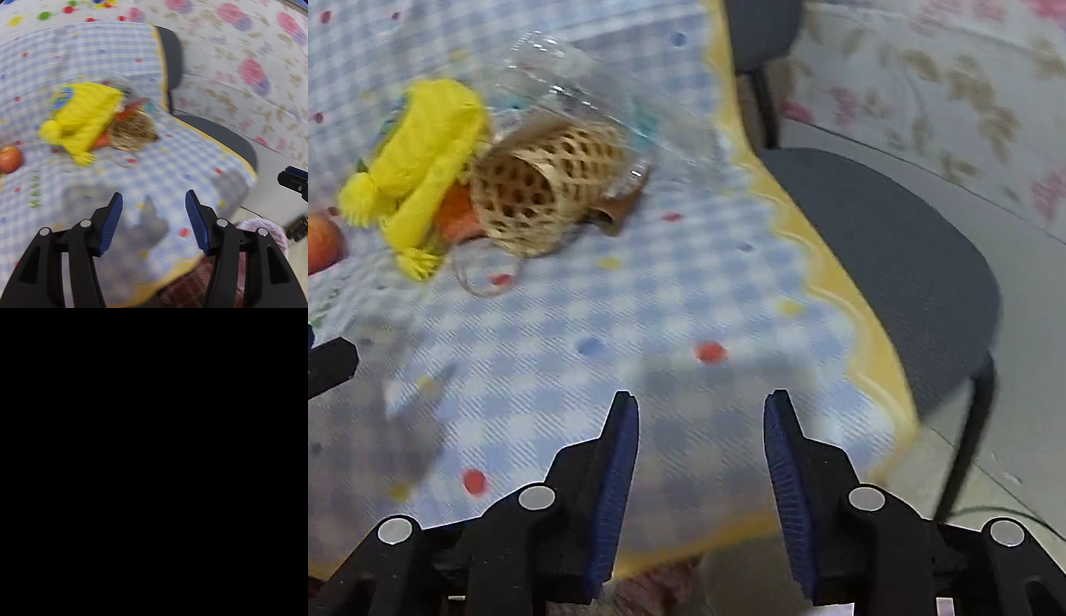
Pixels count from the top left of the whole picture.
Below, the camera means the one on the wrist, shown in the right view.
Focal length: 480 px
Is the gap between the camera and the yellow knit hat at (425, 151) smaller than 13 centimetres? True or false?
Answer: False.
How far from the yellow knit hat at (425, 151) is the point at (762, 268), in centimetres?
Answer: 27.4
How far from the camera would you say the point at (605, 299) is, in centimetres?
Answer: 31.5
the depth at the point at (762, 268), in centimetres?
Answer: 31.8
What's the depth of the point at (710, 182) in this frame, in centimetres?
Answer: 44.0
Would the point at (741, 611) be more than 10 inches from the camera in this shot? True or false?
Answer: True.
